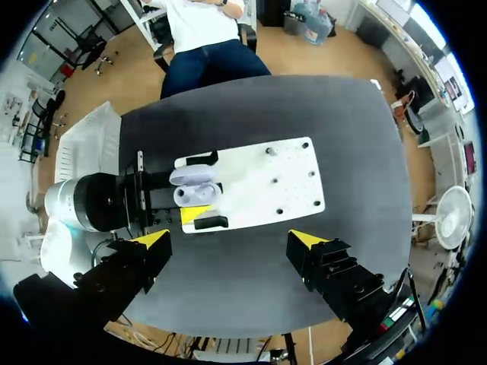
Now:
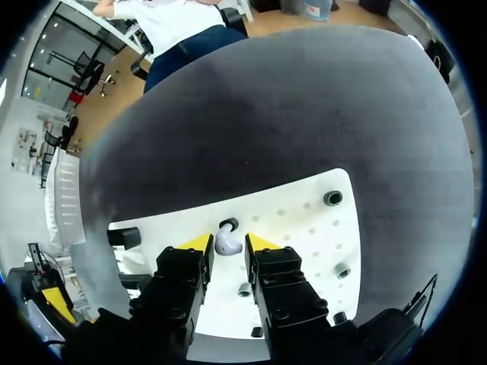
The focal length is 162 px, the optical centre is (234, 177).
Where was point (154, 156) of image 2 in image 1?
[223, 122]
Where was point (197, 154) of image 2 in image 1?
[250, 125]
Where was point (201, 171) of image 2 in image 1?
[252, 132]
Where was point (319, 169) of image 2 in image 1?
[299, 138]
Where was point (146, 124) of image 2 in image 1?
[214, 105]
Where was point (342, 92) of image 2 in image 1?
[311, 111]
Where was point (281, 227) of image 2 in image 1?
[286, 155]
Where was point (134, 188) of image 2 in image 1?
[204, 137]
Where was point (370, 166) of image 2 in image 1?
[320, 140]
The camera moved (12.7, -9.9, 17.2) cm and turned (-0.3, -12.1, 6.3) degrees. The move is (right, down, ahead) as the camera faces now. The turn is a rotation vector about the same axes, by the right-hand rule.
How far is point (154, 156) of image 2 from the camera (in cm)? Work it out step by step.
In image 1: (223, 122)
Lens distortion: too large to triangulate
Depth by eye ~ 17.1 cm
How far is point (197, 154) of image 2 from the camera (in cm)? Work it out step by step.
In image 1: (250, 125)
Lens distortion: small
Without the rotation = (250, 125) rotated by (0.3, 12.1, -6.3) degrees = (280, 118)
Shift in x = 280 - 197 = 83 px
Pixels from centre = 280 - 234 = 46 px
Depth = (focal length * move right - pixels from centre * move ahead) / shift = (162 * 12.7 - 46 * 17.2) / 83 = (2057.4 - 791.2) / 83 = 1266.2 / 83 = 15.3 cm
